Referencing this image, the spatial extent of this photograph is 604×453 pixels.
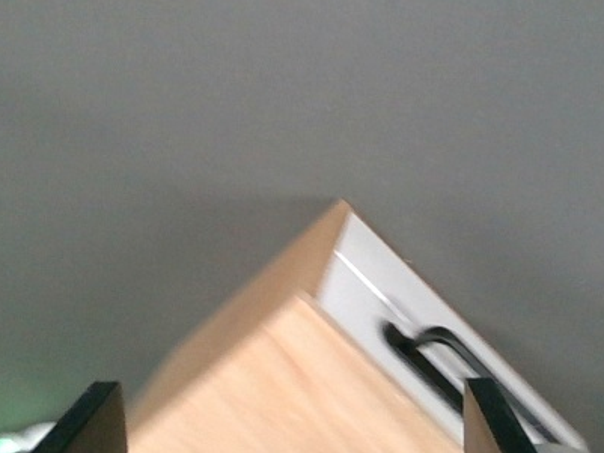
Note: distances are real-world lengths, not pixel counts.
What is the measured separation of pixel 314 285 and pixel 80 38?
0.344 m

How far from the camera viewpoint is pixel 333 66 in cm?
50.6

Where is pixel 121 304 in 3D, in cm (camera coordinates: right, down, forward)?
(-19.0, 8.2, 62.9)

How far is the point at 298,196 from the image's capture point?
21.75 inches

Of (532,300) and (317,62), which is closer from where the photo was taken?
(317,62)

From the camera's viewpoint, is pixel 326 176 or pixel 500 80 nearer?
pixel 500 80

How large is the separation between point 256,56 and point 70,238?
275 millimetres

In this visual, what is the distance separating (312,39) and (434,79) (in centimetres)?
11.1

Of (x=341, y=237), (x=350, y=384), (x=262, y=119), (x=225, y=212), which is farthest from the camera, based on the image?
(x=225, y=212)

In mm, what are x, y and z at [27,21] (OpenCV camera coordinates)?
(-254, -191, 544)

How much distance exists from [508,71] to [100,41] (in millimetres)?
367

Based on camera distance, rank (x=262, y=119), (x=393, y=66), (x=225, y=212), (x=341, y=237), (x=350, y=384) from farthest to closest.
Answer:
(x=225, y=212) > (x=262, y=119) > (x=393, y=66) > (x=341, y=237) > (x=350, y=384)

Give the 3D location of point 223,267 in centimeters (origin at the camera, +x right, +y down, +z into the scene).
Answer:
(-7.8, 4.0, 59.2)

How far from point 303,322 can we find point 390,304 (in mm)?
112

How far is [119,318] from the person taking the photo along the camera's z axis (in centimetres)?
63.6

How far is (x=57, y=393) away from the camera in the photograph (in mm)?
685

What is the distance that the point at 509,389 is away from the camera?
1.667 feet

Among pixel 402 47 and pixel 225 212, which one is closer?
pixel 402 47

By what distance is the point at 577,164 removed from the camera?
0.494m

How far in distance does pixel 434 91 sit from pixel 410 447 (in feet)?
0.954

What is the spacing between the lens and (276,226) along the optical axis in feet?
1.860

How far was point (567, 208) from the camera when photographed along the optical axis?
1.668 feet

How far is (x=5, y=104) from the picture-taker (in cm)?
57.7
